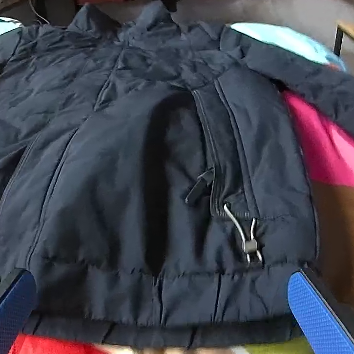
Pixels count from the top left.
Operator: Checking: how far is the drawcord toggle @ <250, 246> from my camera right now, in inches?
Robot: About 8.7 in
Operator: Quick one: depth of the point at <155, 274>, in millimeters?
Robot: About 217 mm
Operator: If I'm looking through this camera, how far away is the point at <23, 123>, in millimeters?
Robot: About 347 mm
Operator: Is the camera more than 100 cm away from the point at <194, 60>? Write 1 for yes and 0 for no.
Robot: 0
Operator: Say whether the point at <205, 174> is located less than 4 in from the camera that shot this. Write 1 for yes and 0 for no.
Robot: 0
